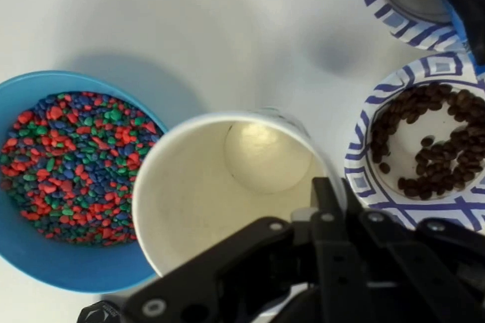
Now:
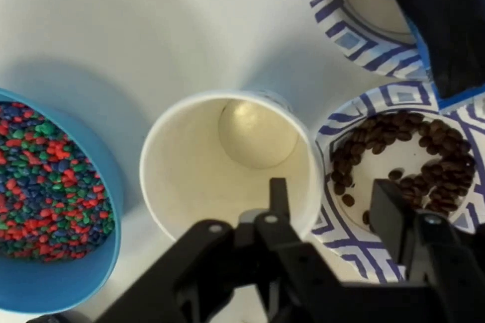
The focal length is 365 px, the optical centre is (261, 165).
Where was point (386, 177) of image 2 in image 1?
[419, 144]
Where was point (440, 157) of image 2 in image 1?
[466, 123]
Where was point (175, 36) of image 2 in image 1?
[229, 26]
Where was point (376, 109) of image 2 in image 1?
[415, 80]
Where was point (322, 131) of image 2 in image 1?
[368, 101]
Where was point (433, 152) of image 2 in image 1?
[460, 119]
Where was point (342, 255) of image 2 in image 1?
hidden
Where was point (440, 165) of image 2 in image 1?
[467, 130]
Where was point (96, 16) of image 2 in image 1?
[155, 11]
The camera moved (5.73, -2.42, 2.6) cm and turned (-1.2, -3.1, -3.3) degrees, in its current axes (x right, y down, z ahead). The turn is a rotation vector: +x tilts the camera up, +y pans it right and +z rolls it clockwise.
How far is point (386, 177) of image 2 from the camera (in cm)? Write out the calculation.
In image 1: (419, 144)
Lens distortion: small
Without the rotation = (419, 144) rotated by (1.2, 3.1, 3.3) degrees = (444, 146)
Shift in x = 444 - 386 = 58 px
Pixels from centre = 444 - 261 = 183 px
Depth = (focal length * move right - pixels from centre * move ahead) / shift = (365 * 5.73 - 183 * 2.6) / 58 = (2091.45 - 475.8) / 58 = 1615.65 / 58 = 27.9 cm
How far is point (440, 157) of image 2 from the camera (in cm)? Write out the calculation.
In image 1: (466, 123)
Lens distortion: small
Without the rotation = (466, 123) rotated by (1.2, 3.1, 3.3) degrees = (496, 127)
Shift in x = 496 - 440 = 56 px
Pixels from centre = 496 - 261 = 235 px
Depth = (focal length * move right - pixels from centre * move ahead) / shift = (365 * 5.73 - 235 * 2.6) / 56 = (2091.45 - 611) / 56 = 1480.45 / 56 = 26.4 cm
